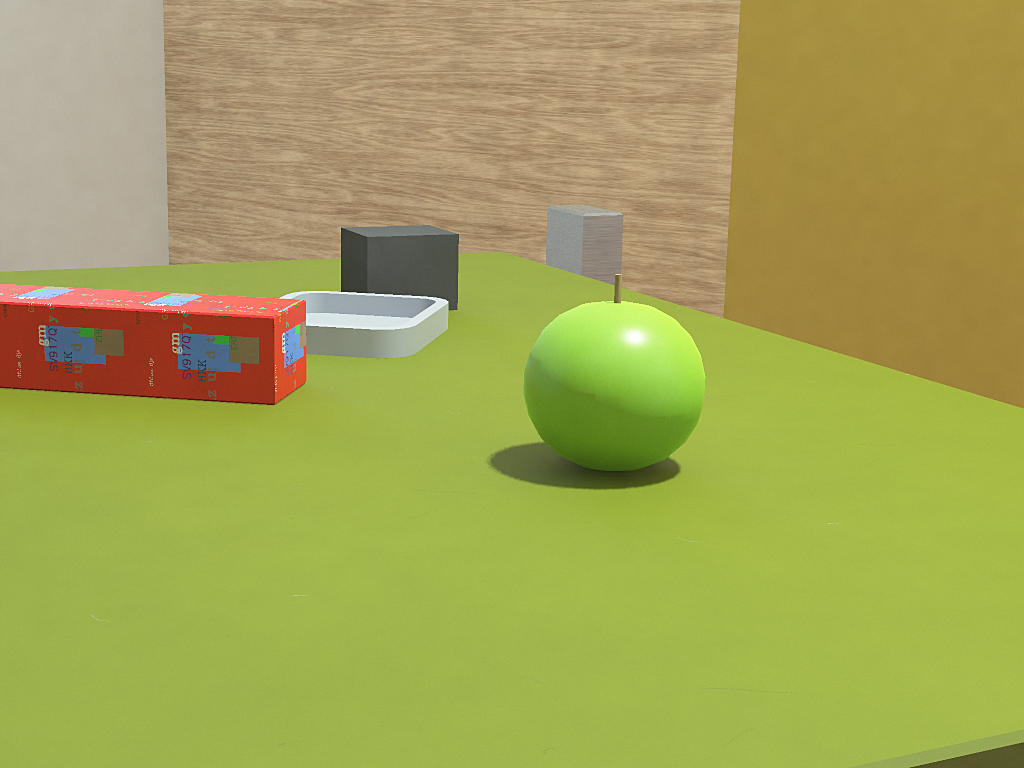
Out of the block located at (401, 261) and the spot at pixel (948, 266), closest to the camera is the block located at (401, 261).
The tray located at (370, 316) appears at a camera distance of 0.849 metres.
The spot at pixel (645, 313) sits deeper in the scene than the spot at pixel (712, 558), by 0.078 metres.
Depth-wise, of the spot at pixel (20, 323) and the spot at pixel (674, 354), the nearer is the spot at pixel (674, 354).
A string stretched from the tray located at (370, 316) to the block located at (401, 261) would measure 0.043 metres.
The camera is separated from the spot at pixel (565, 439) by 0.548 metres.
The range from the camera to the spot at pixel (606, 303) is 0.559 metres.
